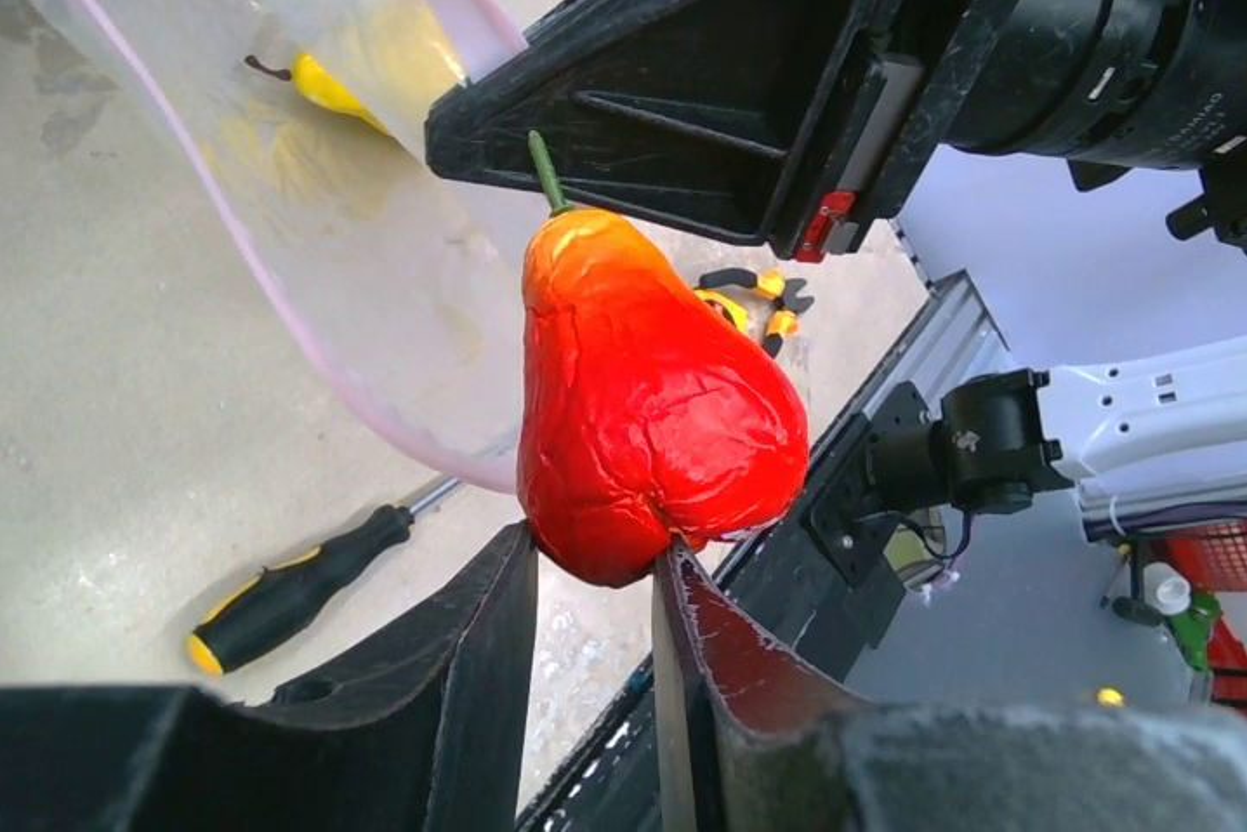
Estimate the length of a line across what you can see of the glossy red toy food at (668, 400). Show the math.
Real size ≈ 5.0 cm
Edge pixels: (525, 396), (801, 404)
Apparent size = √((801 − 525)² + (404 − 396)²) = 276 px
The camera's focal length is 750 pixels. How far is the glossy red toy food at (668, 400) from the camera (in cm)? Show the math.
Depth = focal length × real size ÷ apparent size = 750 × 5.0 ÷ 276 = 13.6 cm
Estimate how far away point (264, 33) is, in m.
0.384
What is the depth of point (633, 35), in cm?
15.3
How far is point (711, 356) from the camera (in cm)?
13.2
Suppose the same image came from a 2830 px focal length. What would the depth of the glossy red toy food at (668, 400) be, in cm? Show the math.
Depth = focal length × real size ÷ apparent size = 2830 × 5.0 ÷ 276 = 51.3 cm
